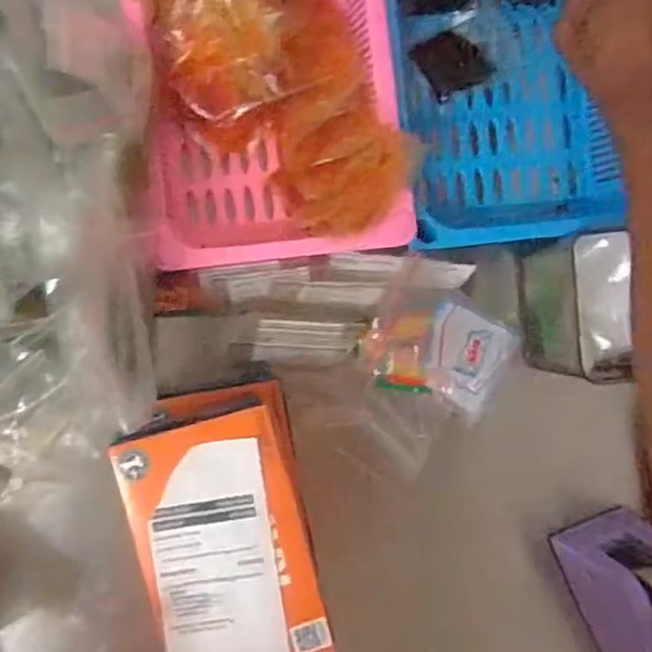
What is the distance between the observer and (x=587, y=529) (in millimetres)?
595

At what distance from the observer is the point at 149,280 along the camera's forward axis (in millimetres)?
453

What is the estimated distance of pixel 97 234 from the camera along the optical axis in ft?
1.34

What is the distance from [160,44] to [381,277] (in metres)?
0.25

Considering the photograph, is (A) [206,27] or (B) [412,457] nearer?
(A) [206,27]

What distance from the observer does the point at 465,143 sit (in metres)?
0.60

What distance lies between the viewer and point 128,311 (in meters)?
0.42

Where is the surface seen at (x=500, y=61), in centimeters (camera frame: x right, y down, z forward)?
(14.2, -22.5, 60.1)

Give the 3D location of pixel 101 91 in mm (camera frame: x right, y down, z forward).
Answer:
(-148, -156, 422)

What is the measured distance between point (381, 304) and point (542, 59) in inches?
10.04

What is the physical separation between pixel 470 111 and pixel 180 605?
449 millimetres

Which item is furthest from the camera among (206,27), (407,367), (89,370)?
(407,367)

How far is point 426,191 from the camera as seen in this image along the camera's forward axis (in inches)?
23.50

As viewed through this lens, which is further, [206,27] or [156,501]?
[206,27]

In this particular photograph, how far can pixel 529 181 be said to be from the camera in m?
0.61

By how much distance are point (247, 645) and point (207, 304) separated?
0.25m

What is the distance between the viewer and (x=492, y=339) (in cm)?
56.4

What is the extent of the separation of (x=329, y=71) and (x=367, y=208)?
0.381 feet

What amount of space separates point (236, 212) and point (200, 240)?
3.8cm

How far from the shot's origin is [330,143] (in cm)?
52.4

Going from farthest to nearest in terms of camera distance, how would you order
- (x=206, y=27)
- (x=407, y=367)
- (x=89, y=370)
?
(x=407, y=367) > (x=206, y=27) > (x=89, y=370)

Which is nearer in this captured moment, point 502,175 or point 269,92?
point 269,92

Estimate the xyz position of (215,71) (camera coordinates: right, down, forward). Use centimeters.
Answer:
(-8.5, -19.6, 50.2)
